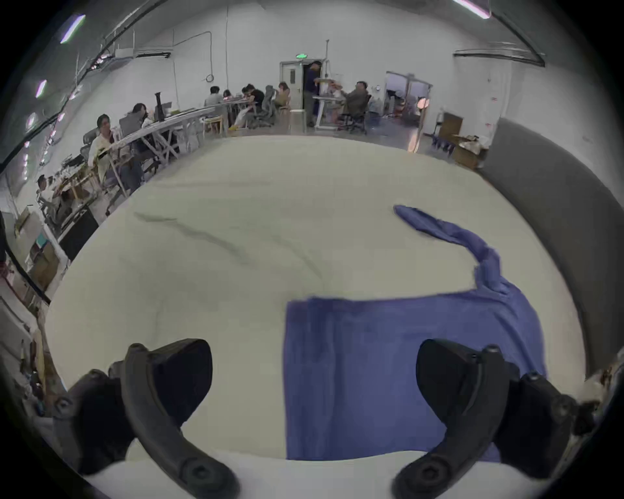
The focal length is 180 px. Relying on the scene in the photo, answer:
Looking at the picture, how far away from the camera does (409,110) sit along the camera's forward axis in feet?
15.554

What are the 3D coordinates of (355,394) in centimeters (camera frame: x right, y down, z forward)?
(5.3, 17.8, 17.8)

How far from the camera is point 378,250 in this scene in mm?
346

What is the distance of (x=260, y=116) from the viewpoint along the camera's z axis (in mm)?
3502

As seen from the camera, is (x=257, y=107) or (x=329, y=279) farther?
(x=257, y=107)

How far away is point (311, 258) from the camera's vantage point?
12.85 inches

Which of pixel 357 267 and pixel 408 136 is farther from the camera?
pixel 408 136

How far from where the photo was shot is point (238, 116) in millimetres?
3396

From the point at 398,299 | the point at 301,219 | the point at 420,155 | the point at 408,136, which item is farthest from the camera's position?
the point at 408,136

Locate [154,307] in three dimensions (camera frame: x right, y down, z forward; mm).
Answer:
(-274, 99, 235)

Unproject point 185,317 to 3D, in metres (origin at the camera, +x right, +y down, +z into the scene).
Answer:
(-0.198, 0.106, 0.233)

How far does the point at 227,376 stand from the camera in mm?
185

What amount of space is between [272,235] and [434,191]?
0.597 m

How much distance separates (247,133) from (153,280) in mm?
4198

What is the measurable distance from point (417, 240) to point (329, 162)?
0.462 meters

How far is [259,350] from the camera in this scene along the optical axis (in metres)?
0.215

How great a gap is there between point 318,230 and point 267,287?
0.530 feet

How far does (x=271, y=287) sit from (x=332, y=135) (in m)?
3.754

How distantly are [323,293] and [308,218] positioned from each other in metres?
0.189

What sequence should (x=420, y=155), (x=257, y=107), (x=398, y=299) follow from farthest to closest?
(x=257, y=107) → (x=420, y=155) → (x=398, y=299)

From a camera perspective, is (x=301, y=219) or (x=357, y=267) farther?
(x=301, y=219)

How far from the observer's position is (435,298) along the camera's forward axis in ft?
0.891

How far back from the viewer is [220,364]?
0.194 m
